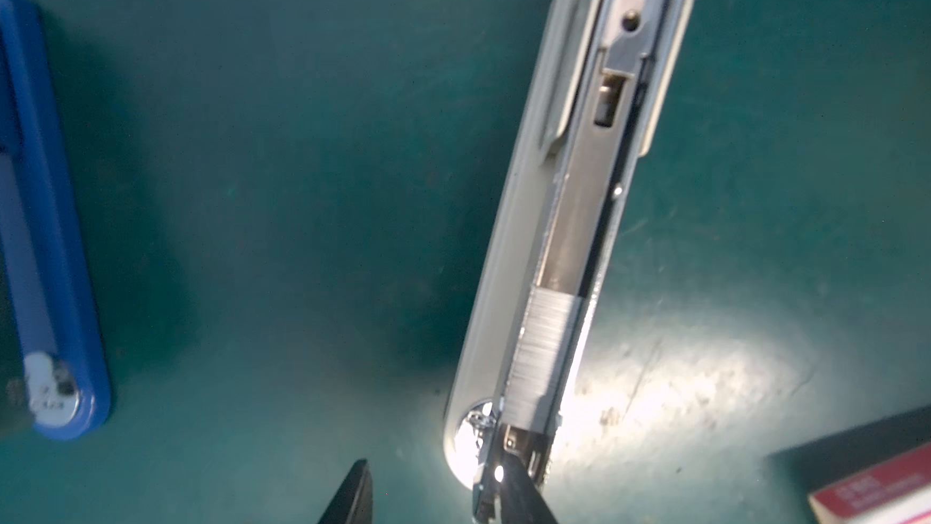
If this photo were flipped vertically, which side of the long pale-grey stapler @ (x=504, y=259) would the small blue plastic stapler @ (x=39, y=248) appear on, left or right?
left
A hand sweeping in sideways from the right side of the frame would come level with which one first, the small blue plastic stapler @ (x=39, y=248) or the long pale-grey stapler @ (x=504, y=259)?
the long pale-grey stapler
